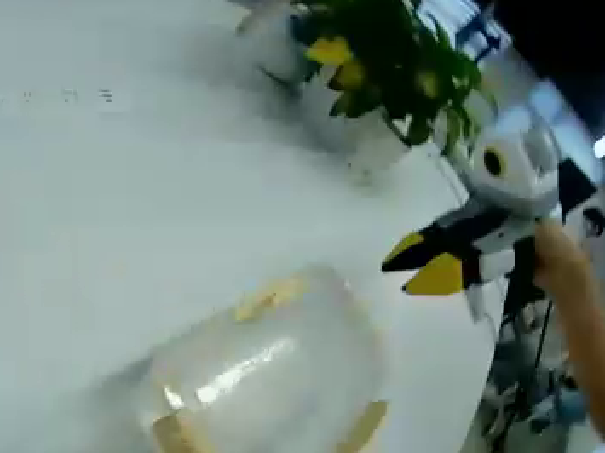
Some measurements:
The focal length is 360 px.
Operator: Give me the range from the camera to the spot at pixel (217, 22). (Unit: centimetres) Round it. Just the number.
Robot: 75
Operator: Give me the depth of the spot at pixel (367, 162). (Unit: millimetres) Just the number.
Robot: 583
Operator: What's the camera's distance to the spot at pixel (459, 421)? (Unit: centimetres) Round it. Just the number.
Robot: 48
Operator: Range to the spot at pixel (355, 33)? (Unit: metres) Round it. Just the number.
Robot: 0.46
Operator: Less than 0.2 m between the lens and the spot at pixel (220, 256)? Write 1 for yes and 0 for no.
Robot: 0
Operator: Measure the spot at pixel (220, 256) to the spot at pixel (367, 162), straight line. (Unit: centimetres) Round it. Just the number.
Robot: 35
